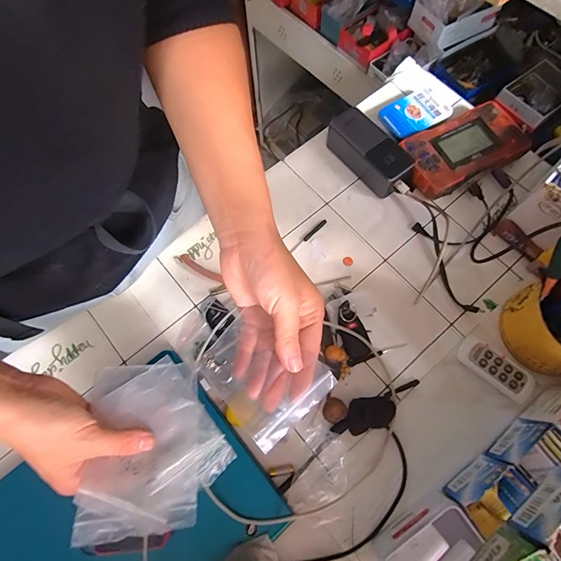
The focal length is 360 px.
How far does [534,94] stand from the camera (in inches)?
27.42

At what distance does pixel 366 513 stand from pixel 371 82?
0.814 metres

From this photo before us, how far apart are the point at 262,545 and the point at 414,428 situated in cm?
21.1

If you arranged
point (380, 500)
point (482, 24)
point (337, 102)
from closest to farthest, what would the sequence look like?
point (380, 500) → point (482, 24) → point (337, 102)

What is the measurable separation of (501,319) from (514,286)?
62mm

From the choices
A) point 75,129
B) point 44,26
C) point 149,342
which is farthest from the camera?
point 149,342

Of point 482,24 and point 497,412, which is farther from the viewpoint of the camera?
point 482,24

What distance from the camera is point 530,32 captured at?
2.624ft

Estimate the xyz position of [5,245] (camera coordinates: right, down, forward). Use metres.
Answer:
(-0.168, -0.021, 0.217)

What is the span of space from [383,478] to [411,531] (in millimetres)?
57

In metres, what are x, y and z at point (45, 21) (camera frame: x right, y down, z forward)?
(-0.105, -0.116, 0.159)

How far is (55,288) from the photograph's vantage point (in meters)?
0.311

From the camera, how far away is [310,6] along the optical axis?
0.819m

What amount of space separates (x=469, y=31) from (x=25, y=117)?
0.892 m

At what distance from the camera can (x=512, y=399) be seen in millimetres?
421

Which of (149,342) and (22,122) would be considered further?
(149,342)

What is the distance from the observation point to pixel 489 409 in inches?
16.60

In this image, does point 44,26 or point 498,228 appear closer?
point 44,26

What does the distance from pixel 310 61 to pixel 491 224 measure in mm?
663

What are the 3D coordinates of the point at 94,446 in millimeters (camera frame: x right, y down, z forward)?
(-136, 121, 260)

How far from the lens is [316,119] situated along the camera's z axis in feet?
4.245

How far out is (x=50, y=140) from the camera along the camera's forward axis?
0.185m

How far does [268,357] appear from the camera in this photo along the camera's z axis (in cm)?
27.6
